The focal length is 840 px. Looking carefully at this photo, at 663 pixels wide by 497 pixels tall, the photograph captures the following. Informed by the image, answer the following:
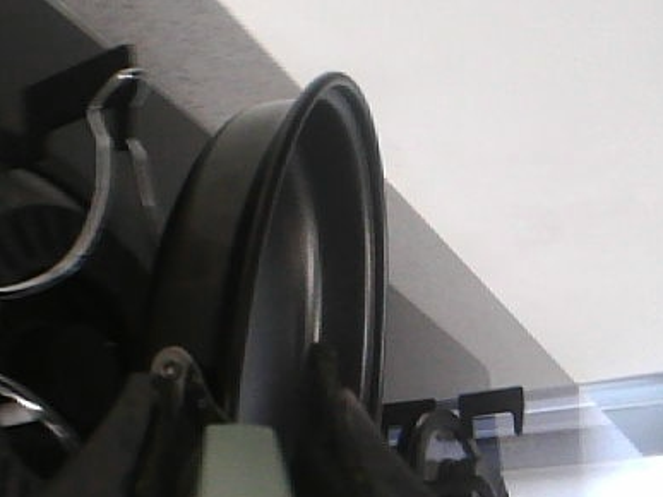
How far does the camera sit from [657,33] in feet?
1.84

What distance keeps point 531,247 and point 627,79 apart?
0.26 m

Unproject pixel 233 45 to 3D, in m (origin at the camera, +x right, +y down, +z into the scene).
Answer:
(-0.059, -0.123, 0.507)

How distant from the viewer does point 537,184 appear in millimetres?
725

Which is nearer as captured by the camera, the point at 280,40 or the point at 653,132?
the point at 280,40

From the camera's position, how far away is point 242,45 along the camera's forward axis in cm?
51.7

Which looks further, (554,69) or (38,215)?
(554,69)

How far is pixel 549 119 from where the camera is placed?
0.64m

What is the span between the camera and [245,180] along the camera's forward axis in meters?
0.17

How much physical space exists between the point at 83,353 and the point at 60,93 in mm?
92

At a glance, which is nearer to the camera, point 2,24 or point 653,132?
point 2,24

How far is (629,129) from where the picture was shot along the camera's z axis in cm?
66.0

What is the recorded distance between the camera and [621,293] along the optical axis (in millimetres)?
953

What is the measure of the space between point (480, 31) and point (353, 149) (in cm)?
31.1

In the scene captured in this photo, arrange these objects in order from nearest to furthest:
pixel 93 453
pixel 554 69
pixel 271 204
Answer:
pixel 93 453 → pixel 271 204 → pixel 554 69

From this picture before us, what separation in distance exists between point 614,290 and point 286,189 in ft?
2.46

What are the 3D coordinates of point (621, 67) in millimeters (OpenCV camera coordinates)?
(193, -122, 592)

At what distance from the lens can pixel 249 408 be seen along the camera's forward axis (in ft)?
0.77

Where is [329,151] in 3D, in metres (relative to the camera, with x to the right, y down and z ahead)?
(-0.001, -0.030, 0.262)

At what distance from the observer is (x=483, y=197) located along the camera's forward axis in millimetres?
741

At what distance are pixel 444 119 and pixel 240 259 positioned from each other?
1.613 feet

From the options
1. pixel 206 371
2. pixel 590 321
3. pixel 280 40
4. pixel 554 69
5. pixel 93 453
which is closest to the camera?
pixel 93 453

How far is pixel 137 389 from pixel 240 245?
0.168 feet
